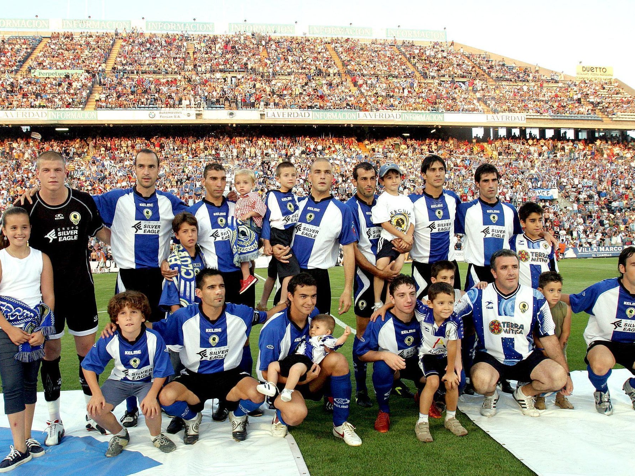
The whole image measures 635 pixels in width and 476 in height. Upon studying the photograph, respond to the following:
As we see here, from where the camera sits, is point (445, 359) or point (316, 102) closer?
point (445, 359)

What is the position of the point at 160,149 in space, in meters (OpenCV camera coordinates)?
(-9.68, -5.45, 32.69)

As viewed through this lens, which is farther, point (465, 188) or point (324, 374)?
point (465, 188)

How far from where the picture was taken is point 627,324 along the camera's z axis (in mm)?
4686

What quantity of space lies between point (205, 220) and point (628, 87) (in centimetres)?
4730

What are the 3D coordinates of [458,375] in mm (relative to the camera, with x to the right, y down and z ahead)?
(1144, 1112, 4235)

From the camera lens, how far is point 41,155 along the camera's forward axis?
418 centimetres

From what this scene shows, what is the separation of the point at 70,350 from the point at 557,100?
127 ft

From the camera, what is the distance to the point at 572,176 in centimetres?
3203

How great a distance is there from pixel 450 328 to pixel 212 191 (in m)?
2.51

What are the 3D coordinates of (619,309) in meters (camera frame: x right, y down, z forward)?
(2.74, 0.65, 4.70)

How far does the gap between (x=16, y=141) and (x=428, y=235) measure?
114 ft

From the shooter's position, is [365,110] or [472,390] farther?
[365,110]

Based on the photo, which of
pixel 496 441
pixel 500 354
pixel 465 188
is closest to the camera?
pixel 496 441

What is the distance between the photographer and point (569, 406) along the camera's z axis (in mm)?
4572

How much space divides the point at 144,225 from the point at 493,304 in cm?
327

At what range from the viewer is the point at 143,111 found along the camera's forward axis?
1271 inches

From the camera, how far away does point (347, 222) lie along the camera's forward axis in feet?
17.2

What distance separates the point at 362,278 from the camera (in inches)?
222

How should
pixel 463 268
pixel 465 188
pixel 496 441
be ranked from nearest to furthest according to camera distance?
pixel 496 441 < pixel 463 268 < pixel 465 188

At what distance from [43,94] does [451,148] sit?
26.8 m

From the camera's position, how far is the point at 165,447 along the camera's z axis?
3.91 meters

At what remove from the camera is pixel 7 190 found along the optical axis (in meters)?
27.1
